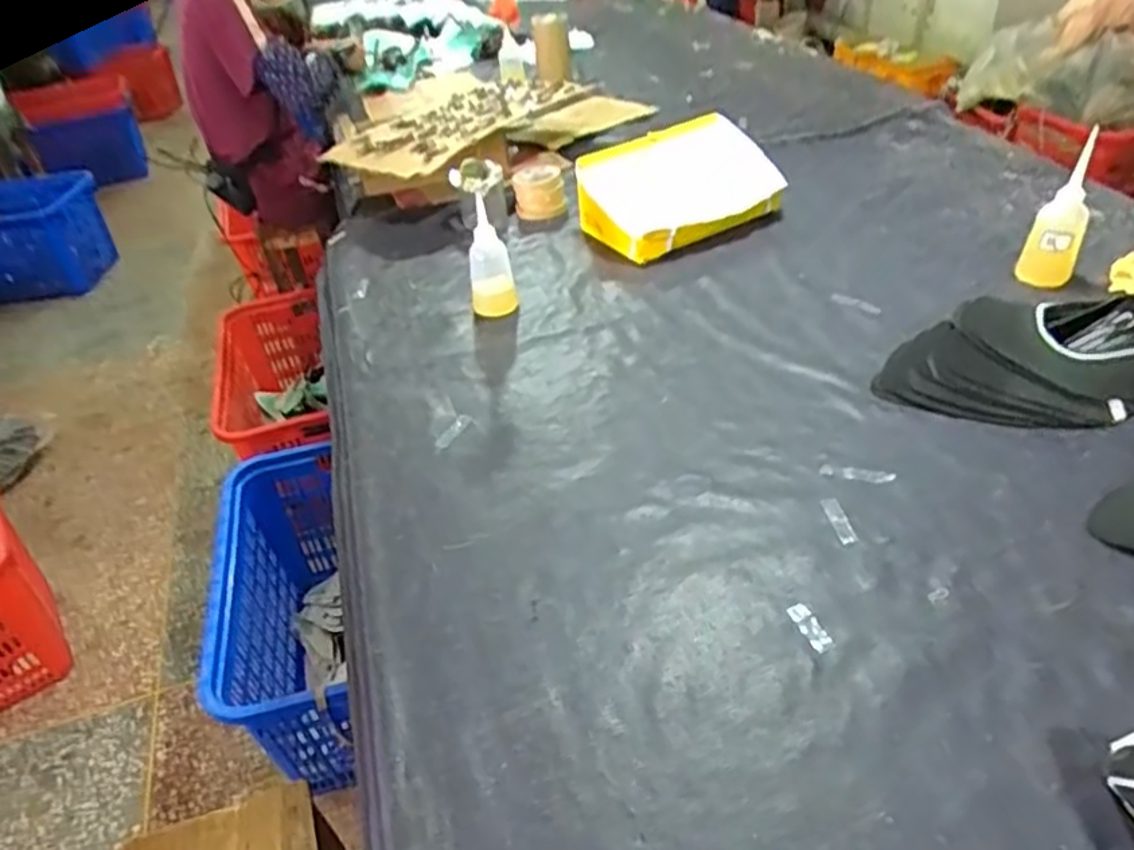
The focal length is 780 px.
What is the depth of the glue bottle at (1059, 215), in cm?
99.5
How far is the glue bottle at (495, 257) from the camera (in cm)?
113.4
